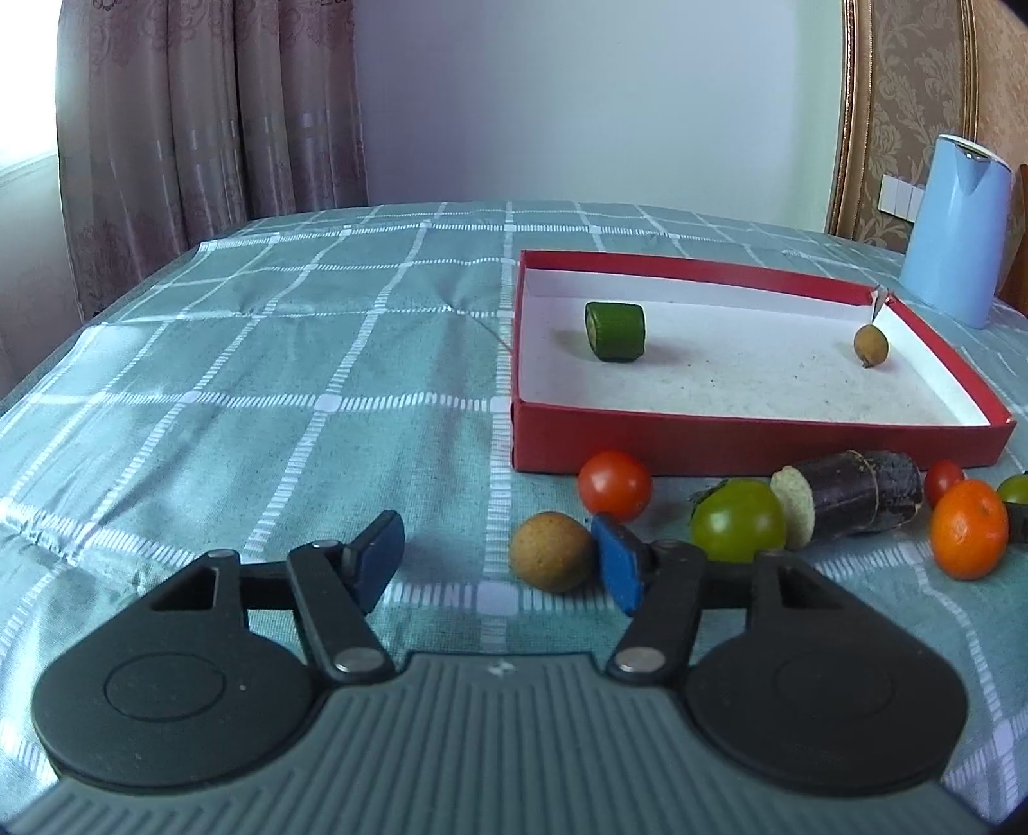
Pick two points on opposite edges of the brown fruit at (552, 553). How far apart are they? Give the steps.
True size ≈ 2.7 cm
Endpoints: (552, 511), (552, 595)
Size in the image = 595 - 511 = 84 px
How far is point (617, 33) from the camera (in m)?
0.851
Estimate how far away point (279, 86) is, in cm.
77.9
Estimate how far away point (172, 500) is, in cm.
17.2
